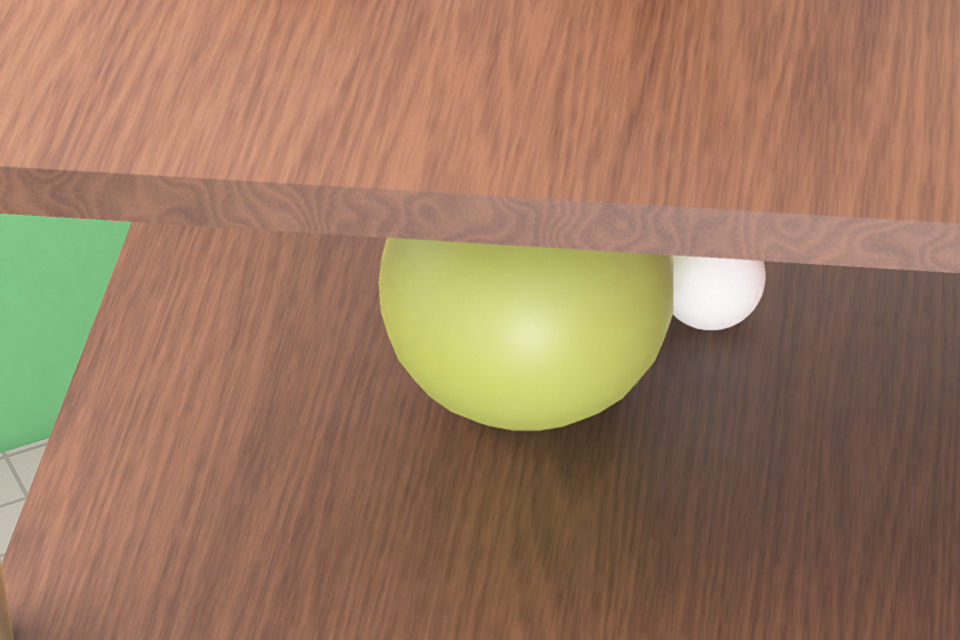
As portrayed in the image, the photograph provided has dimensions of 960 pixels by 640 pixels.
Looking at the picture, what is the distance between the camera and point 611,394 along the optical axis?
820 millimetres

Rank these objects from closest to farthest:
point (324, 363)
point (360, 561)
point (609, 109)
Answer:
point (609, 109), point (360, 561), point (324, 363)

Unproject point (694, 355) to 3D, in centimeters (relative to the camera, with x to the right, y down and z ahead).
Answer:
(5.7, 0.9, 86.6)

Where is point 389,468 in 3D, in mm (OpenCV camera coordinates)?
(-23, 38, 834)

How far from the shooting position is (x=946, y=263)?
676 mm

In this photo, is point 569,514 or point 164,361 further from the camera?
point 164,361

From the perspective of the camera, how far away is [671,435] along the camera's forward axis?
84.1 cm

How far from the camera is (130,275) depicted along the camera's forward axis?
90.2 centimetres

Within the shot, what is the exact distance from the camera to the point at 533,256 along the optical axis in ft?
2.619

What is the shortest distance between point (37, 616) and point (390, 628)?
87mm

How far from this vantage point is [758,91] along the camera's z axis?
0.709 metres

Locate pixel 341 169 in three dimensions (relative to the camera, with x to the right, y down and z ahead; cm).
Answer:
(-2.9, -3.2, 69.1)

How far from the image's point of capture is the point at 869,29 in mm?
726

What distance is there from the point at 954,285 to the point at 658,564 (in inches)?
5.42

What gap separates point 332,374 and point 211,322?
0.041 metres

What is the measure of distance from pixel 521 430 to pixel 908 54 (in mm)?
168

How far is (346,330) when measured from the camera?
0.879 meters

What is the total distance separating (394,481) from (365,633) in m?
0.056

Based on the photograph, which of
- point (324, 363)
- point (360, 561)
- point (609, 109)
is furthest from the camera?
point (324, 363)

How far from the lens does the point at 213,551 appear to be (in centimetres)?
81.2

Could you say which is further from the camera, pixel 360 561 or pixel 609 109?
pixel 360 561

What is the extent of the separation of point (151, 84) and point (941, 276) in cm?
26.5

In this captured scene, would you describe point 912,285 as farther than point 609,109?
Yes
